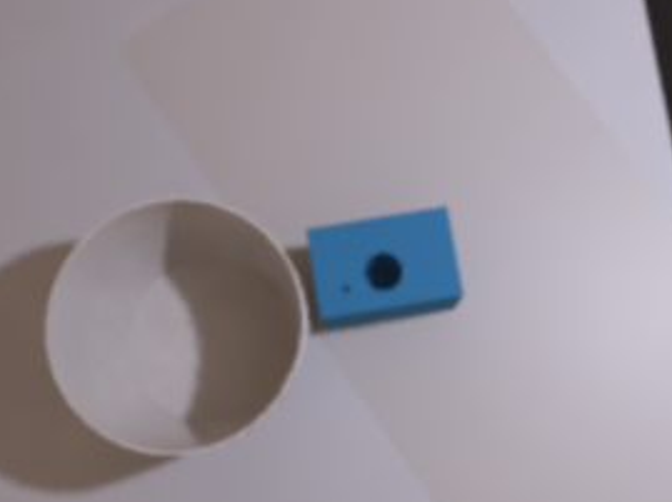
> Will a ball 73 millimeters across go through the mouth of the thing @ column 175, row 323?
yes
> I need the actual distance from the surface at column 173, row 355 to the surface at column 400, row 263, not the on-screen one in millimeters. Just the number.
140
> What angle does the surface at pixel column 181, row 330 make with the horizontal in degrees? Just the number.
0
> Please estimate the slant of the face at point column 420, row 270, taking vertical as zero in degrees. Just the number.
90
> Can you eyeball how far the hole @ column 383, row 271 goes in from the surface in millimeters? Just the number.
24
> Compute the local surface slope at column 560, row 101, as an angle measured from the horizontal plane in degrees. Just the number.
0
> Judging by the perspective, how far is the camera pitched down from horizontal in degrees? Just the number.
78
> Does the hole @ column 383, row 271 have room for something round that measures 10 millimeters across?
yes
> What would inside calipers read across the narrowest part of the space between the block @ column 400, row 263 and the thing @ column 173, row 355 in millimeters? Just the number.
6
